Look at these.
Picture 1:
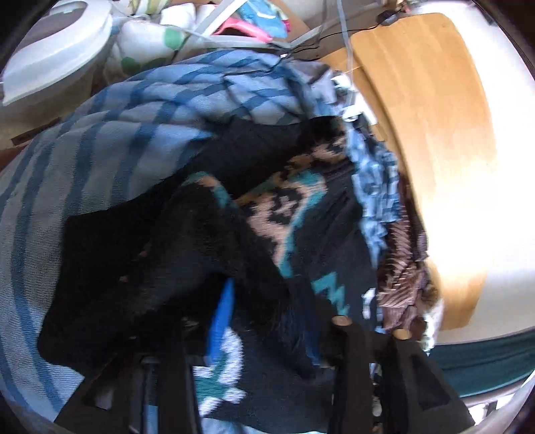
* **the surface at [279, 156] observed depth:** 16.6 cm
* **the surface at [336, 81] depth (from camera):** 33.8 cm
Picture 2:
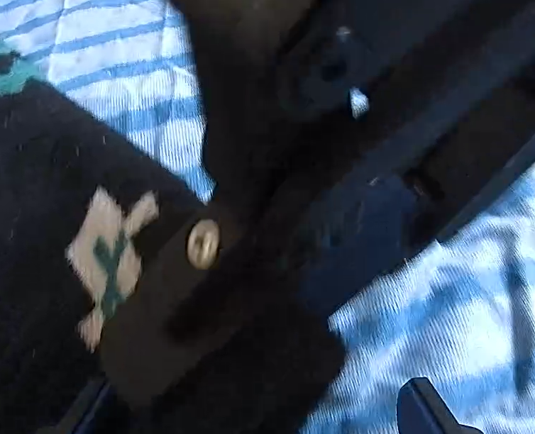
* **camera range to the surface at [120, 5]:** 24.4 cm
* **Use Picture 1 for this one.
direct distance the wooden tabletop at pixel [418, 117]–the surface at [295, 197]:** 47.4 cm
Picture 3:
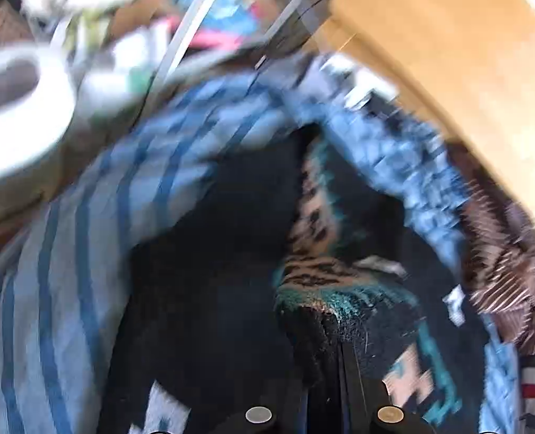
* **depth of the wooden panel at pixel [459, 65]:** 52.2 cm
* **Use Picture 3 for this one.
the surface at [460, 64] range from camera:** 52.1 cm
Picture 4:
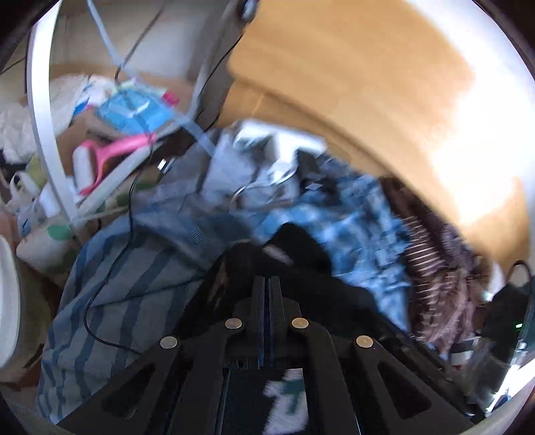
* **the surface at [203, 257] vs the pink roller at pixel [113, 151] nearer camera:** the surface at [203, 257]
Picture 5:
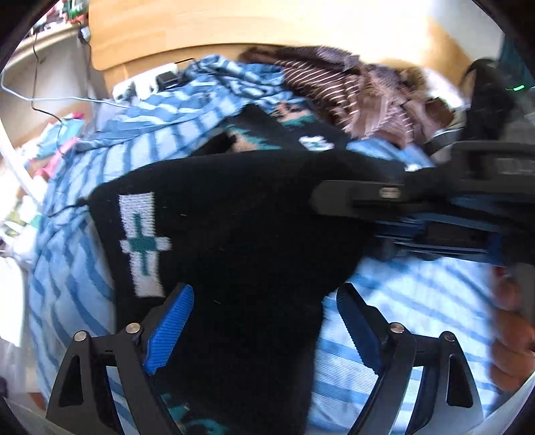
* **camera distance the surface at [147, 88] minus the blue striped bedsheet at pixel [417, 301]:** 11.9 cm
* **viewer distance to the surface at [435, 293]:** 19.8 cm
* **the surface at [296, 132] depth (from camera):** 26.2 cm
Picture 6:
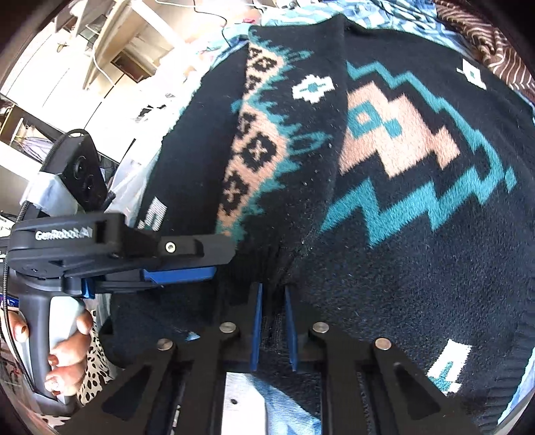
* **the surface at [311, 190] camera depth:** 14.1 cm
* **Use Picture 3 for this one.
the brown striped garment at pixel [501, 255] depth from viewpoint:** 52.2 cm
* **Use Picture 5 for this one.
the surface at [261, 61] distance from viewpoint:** 37.6 cm
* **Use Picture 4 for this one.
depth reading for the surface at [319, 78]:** 28.6 cm
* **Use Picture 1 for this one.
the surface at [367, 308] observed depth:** 35.0 cm
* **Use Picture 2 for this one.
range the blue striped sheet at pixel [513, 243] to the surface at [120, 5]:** 25.8 cm
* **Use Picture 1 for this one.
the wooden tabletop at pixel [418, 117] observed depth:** 34.8 cm
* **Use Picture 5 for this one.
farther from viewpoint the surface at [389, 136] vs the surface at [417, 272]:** the surface at [389, 136]
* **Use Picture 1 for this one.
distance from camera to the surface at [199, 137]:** 13.2 cm
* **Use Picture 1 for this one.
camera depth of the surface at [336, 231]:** 22.1 cm
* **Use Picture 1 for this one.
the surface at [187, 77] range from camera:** 14.4 cm
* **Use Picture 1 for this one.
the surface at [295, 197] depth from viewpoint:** 14.6 cm
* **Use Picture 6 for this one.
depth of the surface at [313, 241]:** 13.7 cm
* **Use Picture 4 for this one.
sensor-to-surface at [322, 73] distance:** 27.6 cm
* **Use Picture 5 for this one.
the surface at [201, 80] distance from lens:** 30.5 cm
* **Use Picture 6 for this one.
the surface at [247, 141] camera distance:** 17.5 cm
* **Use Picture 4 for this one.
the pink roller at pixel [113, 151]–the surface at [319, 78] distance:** 40.6 cm
